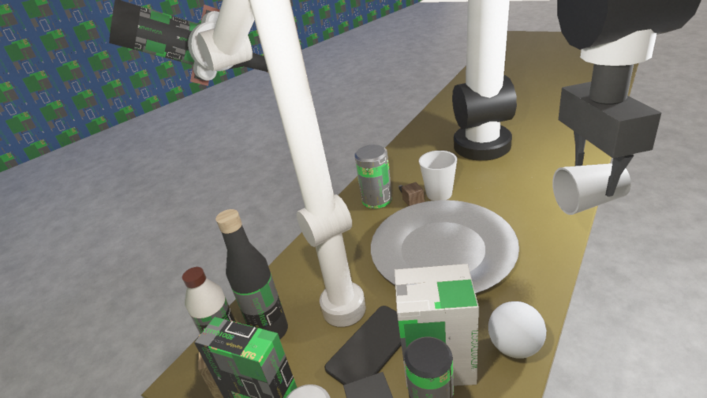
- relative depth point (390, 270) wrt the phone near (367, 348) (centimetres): 11.7
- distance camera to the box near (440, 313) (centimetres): 52.7
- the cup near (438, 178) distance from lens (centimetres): 90.5
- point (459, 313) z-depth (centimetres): 52.6
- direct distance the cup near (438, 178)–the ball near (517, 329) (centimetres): 38.3
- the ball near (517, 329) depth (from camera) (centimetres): 58.9
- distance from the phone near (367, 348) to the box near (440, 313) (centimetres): 18.3
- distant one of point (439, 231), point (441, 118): point (441, 118)
